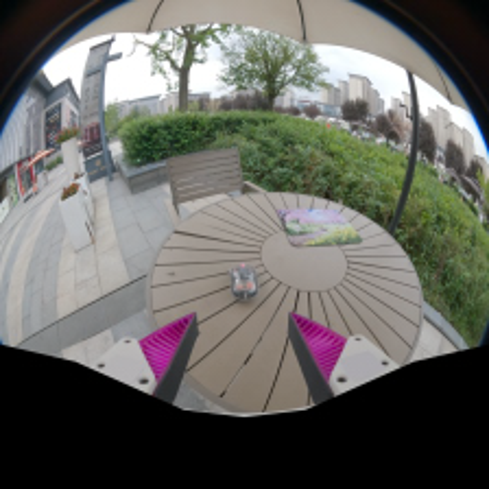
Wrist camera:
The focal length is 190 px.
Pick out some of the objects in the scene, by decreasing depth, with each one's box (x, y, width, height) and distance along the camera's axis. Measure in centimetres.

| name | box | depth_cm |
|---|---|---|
| green tree | [105, 103, 15, 35] | 348.3 |
| brown wooden chair | [166, 148, 98, 77] | 113.1 |
| colorful landscape placemat | [277, 210, 85, 37] | 61.3 |

